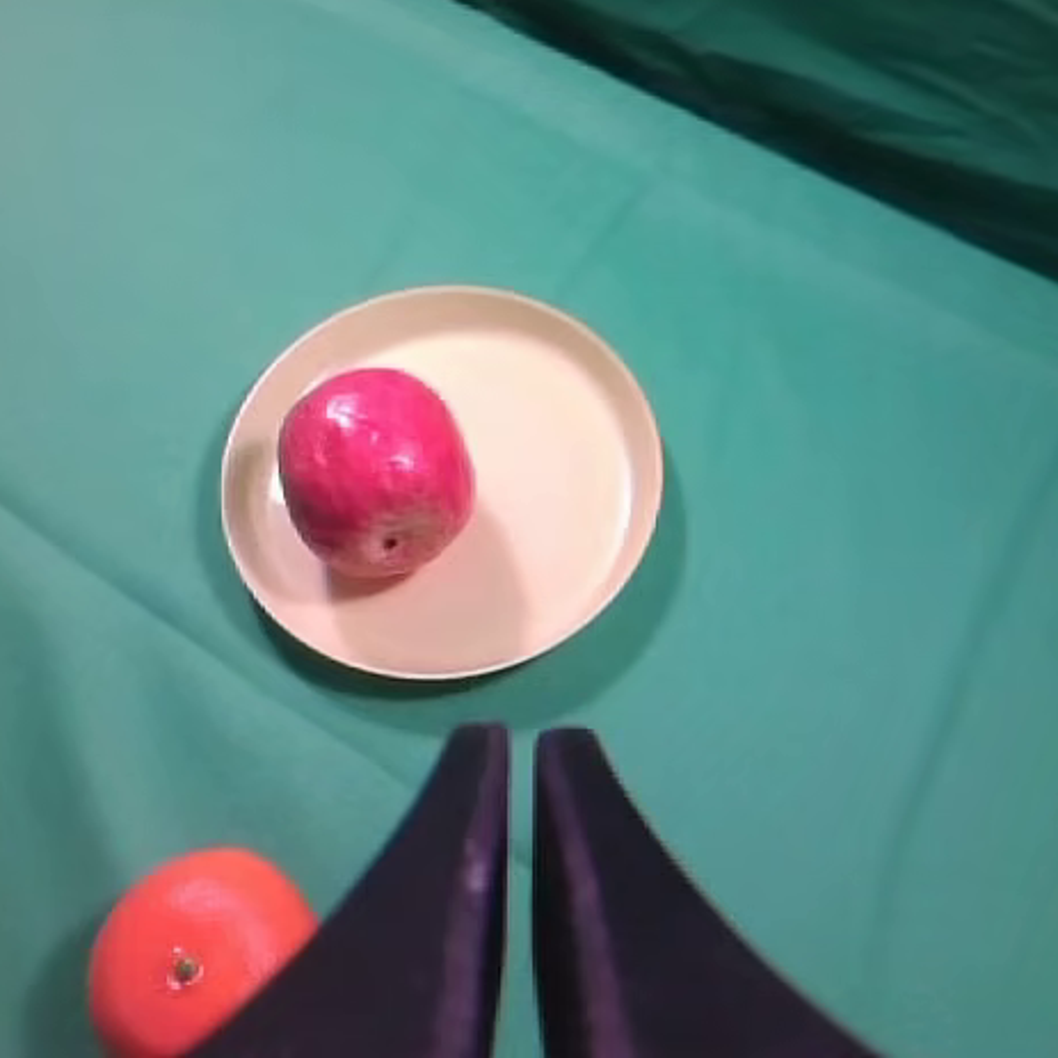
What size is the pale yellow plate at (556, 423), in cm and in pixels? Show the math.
Real span ≈ 18.4 cm
Opposite edges: (222, 482), (661, 482)
Apparent span = 661 − 222 = 439 px
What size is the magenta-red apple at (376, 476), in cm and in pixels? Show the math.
Real span ≈ 8.3 cm
Opposite edges: (342, 373), (408, 572)
Apparent span = √((408 − 342)² + (572 − 373)²) = 210 px
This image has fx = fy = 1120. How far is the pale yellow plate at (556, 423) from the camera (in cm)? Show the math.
Distance = focal length × real span / apparent span = 1120 × 18.4 / 439 = 46.9 cm
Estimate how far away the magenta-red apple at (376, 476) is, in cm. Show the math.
Distance = focal length × real span / apparent span = 1120 × 8.3 / 210 = 44.3 cm
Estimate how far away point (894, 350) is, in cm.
51.2
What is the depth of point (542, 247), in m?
0.545
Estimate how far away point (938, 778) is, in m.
0.427
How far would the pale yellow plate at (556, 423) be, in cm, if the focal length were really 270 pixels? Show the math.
Distance = focal length × real span / apparent span = 270 × 18.4 / 439 = 11.3 cm
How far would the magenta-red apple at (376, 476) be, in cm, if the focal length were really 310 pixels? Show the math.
Distance = focal length × real span / apparent span = 310 × 8.3 / 210 = 12.3 cm
